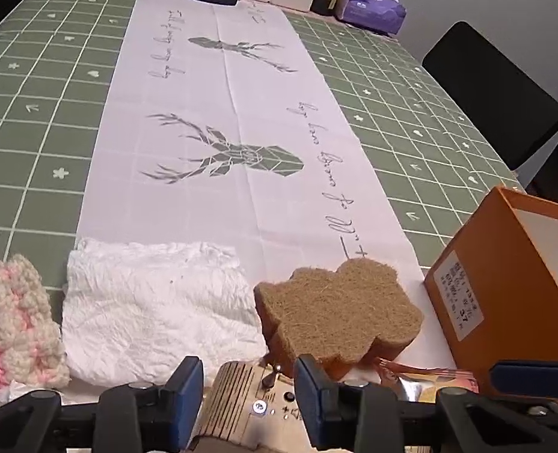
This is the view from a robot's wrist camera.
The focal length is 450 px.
The camera depth at the spot at (x=498, y=419) is 80 millimetres.
From where the picture was taken, the spot at (x=106, y=338) is about 233 millimetres away.
Comparing the spot at (x=456, y=41) with the spot at (x=413, y=256), the object at greater depth is the spot at (x=456, y=41).
Measured from the camera, the spot at (x=504, y=96) sits behind the spot at (x=13, y=39) by 279 millimetres.
The image puts the spot at (x=203, y=279) at a depth of 279 millimetres.
